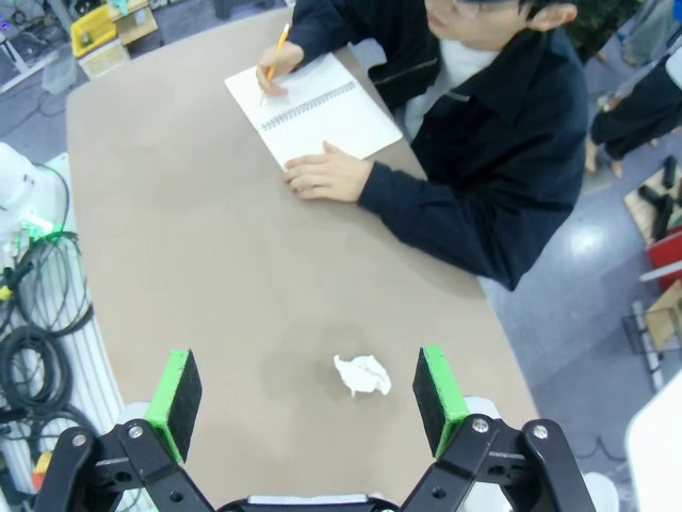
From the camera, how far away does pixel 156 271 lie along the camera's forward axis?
56.4cm

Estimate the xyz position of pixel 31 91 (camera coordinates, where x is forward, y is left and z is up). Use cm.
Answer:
(157.9, 181.9, 102.1)

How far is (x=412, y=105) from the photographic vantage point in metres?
0.74

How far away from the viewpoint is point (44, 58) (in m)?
1.61

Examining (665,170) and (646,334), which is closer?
(646,334)

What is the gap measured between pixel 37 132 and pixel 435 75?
6.644 feet

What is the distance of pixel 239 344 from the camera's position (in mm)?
547

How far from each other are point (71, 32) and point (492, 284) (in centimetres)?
244.6

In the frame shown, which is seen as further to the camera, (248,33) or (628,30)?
(628,30)

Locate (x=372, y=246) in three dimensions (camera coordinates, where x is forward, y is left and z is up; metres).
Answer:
(0.596, -0.048, 0.028)

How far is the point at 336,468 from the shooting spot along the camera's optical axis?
1.679ft

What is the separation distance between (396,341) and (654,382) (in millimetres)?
1829

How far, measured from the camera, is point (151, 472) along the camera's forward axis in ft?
0.24

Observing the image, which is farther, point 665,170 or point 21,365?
point 665,170

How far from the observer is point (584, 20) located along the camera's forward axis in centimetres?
126.0

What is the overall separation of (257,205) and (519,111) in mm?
425

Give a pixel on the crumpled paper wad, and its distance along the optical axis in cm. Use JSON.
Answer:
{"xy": [361, 374], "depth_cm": 52.6}

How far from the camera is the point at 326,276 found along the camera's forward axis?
0.58 metres
